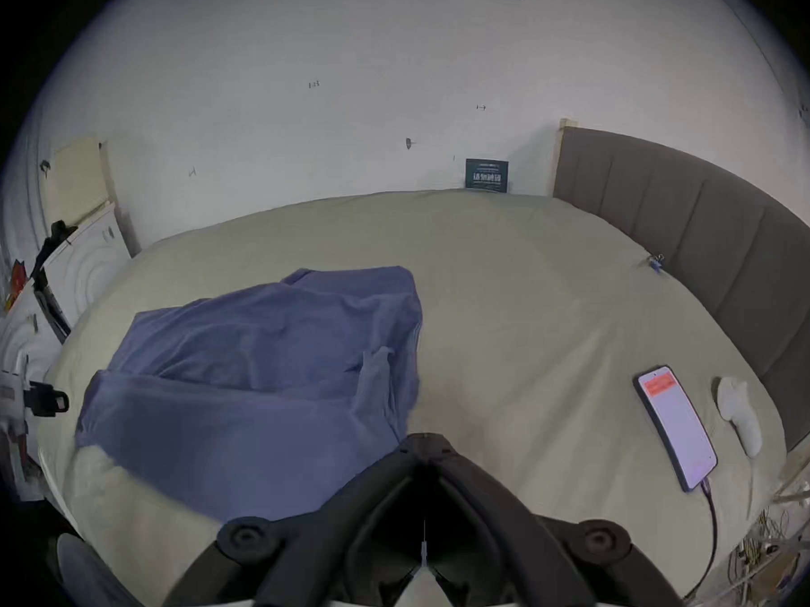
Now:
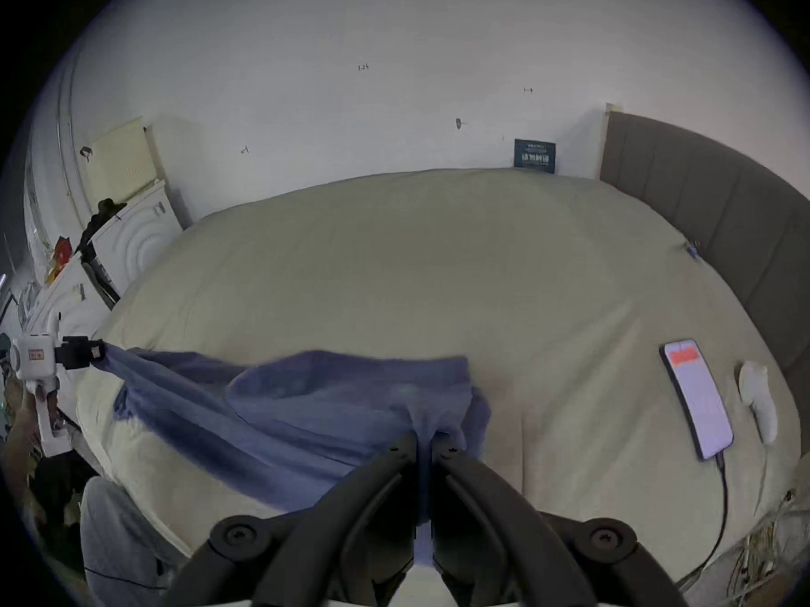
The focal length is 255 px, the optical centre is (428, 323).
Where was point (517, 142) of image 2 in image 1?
[469, 161]
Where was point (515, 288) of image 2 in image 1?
[469, 321]
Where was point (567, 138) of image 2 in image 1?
[519, 156]
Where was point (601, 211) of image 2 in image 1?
[557, 228]
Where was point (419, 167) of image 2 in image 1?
[368, 190]
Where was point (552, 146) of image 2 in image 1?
[504, 164]
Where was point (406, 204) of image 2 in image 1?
[351, 230]
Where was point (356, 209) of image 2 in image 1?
[299, 237]
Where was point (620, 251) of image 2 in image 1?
[580, 270]
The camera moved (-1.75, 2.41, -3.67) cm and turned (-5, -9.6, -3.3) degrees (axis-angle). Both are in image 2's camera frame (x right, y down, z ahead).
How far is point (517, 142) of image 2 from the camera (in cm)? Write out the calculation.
Match in image 1: (469, 161)
Lens distortion: too large to triangulate
Depth ≈ 79.8 cm
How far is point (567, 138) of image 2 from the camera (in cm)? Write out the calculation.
Match in image 1: (519, 156)
Lens distortion: too large to triangulate
Depth ≈ 74.8 cm
